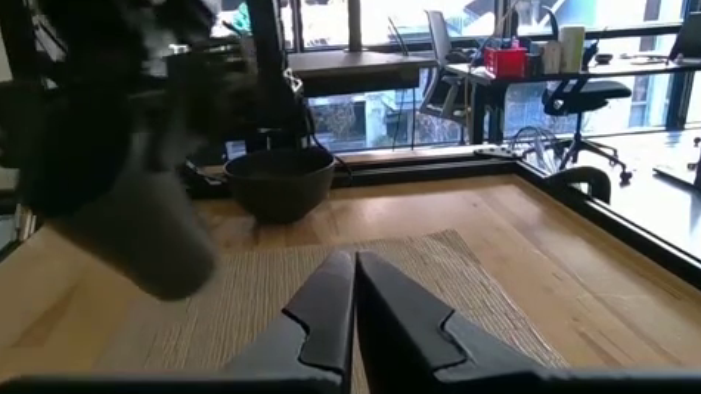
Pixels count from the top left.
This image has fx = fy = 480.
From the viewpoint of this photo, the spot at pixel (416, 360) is 6.5 centimetres away.
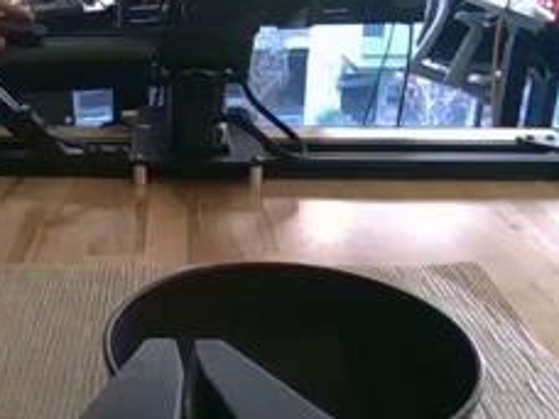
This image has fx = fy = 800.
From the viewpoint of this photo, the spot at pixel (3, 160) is 72.3 centimetres away.
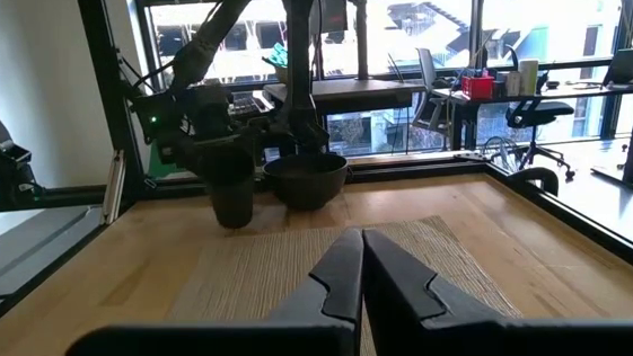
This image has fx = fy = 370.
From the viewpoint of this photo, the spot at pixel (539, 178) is 63.7 centimetres away.
